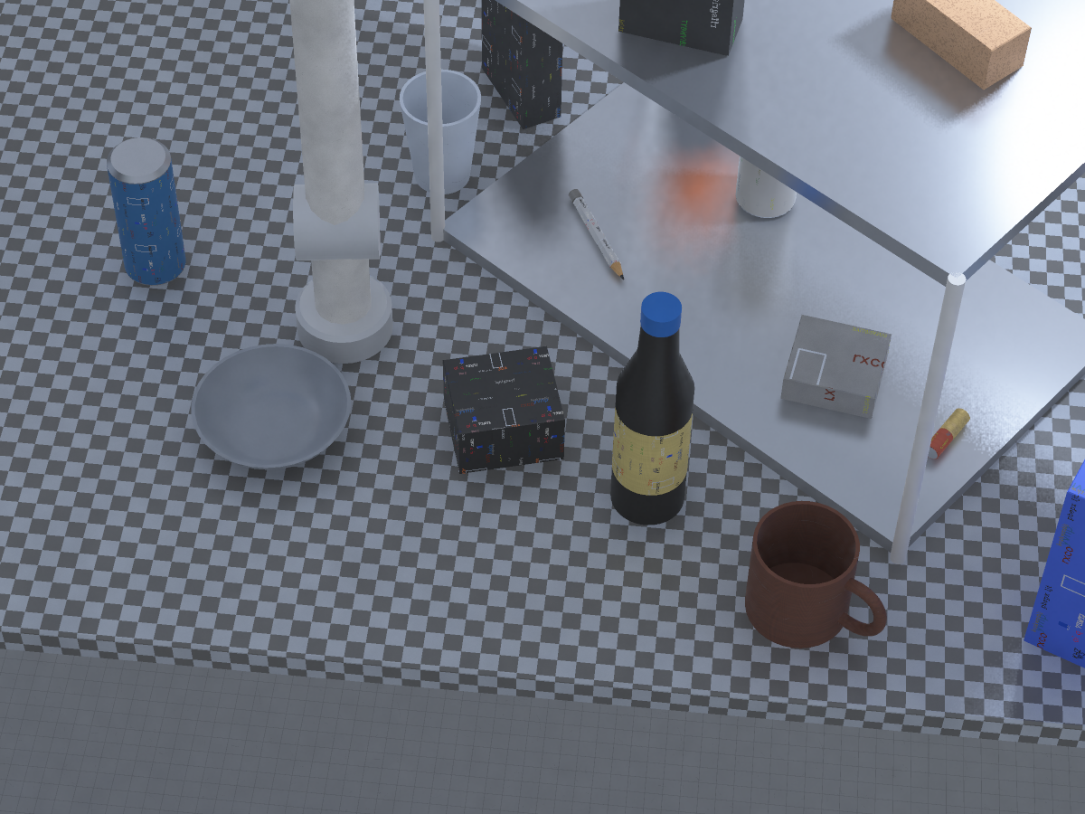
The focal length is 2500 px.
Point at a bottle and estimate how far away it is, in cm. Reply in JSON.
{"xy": [653, 419], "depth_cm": 189.9}
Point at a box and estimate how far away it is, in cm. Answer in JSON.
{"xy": [835, 366], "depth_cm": 205.6}
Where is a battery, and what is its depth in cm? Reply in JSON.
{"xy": [948, 432], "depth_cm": 203.1}
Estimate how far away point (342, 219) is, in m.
1.99
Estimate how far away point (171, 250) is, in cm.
213.0
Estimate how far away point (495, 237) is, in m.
2.18
